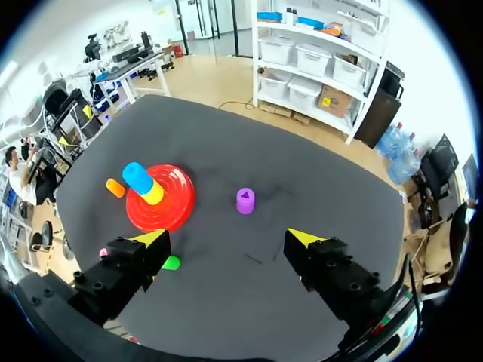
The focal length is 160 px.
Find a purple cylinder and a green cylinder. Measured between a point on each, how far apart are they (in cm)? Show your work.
Purple cylinder: pixel (246, 200), depth: about 27.5 cm
Green cylinder: pixel (170, 263), depth: about 23.8 cm
Offset across the image: about 17.5 cm
Depth offset = 27.5 - 23.8 = 3.7 cm
Distance = sqrt(offset across the image^2 + depth offset^2) = sqrt(17.5^2 + 3.7^2) = 17.9 cm
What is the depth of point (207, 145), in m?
0.421
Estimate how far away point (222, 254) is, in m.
0.275
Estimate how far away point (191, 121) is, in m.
0.483
